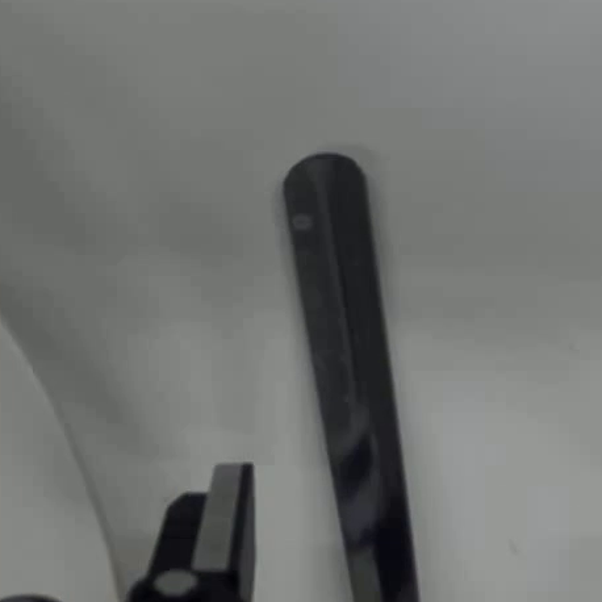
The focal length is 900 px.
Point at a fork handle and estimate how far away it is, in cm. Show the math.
Location: (346, 339)
Opposite edges: (323, 434), (399, 422)
Apparent size = √((399 − 323)² + (434 − 422)²) = 77 px
Physical size ≈ 1.5 cm
Depth = focal length × physical size ÷ apparent size = 900 × 1.5 ÷ 77 = 17.5 cm
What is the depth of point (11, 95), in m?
0.174
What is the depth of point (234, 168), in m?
0.174
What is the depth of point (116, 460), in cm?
17.7
